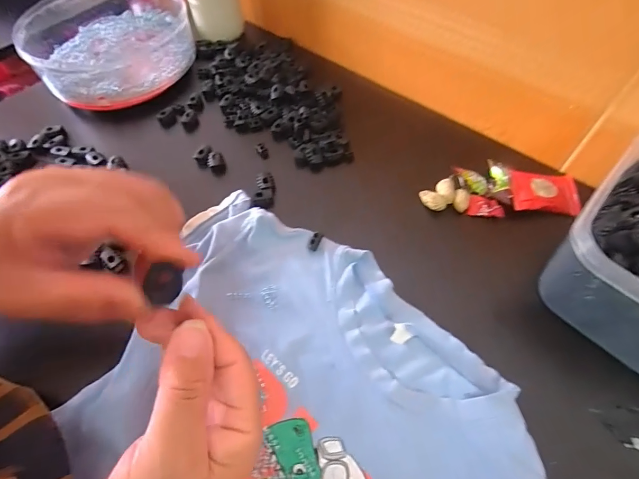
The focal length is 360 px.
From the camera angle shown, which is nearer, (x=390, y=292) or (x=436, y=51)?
(x=390, y=292)

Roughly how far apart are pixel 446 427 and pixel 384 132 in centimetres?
30.0

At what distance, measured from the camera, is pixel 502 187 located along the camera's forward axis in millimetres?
350

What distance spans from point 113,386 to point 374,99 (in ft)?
1.269

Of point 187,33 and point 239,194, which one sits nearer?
point 239,194

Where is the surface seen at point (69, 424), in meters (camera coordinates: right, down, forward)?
(-0.181, 0.134, 0.260)

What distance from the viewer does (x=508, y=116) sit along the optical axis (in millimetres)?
376

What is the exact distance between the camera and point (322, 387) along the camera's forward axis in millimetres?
272

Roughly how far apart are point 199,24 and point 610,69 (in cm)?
49.8

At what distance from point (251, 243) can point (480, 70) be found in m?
0.288

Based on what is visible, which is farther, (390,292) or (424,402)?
(390,292)

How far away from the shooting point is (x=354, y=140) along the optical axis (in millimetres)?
418

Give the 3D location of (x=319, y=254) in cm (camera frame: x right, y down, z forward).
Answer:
(0.0, 1.4, 33.0)

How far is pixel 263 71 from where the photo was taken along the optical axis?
452 millimetres

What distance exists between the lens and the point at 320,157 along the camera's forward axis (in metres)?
0.384

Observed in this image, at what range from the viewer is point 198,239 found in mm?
338

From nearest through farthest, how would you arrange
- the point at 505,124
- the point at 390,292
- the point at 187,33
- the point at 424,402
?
the point at 424,402 → the point at 390,292 → the point at 505,124 → the point at 187,33

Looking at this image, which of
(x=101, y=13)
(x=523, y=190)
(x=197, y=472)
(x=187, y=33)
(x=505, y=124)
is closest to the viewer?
(x=197, y=472)

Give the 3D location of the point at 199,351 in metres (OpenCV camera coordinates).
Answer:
(-0.057, 0.053, 0.169)

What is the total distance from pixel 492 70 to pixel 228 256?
316mm

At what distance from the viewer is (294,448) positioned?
253mm

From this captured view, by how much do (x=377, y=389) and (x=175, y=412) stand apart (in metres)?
0.160

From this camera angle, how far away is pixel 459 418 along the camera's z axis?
0.253 meters
